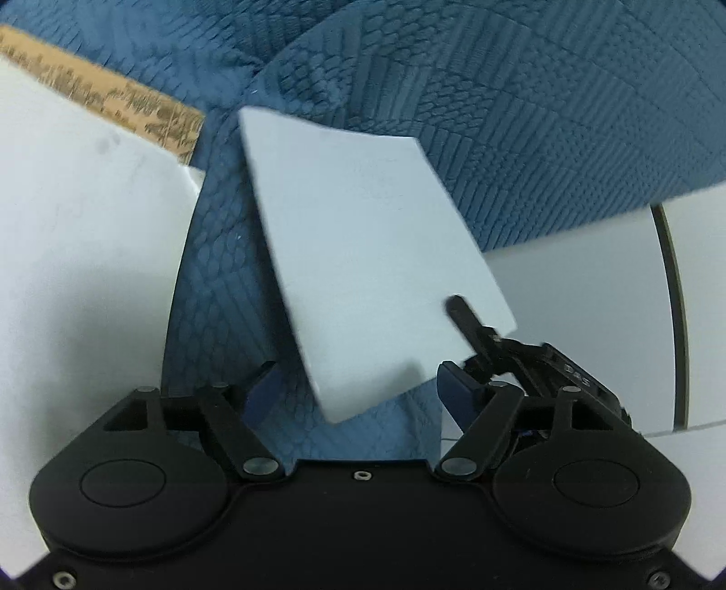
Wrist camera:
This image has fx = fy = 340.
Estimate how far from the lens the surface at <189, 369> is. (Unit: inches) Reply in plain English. The distance from the camera to the surface at <189, 369> is 6.5 in.
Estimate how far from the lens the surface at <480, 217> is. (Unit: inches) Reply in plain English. The distance from the camera to the surface at <480, 217> is 15.7 in.
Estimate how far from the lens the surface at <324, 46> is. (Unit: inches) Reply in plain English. The distance from the camera to the surface at <324, 46> is 7.4 in.
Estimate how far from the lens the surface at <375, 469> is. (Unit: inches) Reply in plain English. The distance from the camera to the surface at <375, 469> is 2.5 in.
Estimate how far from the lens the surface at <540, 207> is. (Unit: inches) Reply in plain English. The distance from the camera to the surface at <540, 207> is 14.4 in.
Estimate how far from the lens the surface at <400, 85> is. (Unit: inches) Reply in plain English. The distance from the camera to the surface at <400, 85> is 9.2 in.
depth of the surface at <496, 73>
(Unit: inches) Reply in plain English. The surface at <496, 73> appears at a camera distance of 8.4 in.
